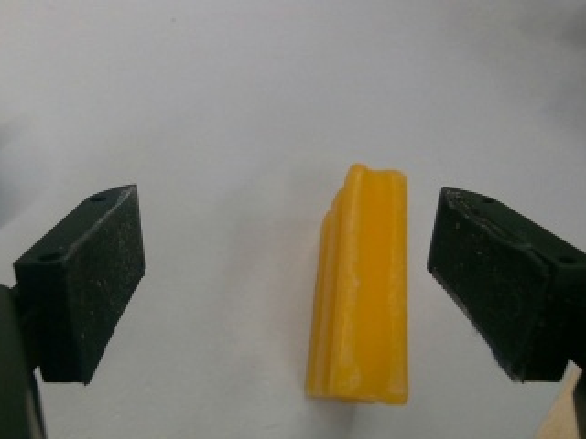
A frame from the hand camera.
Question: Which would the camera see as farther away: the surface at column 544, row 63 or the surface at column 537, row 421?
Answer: The surface at column 544, row 63

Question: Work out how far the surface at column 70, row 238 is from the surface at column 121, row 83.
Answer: 25.3 cm

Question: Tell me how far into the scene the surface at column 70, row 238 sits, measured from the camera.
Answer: 7.4 cm

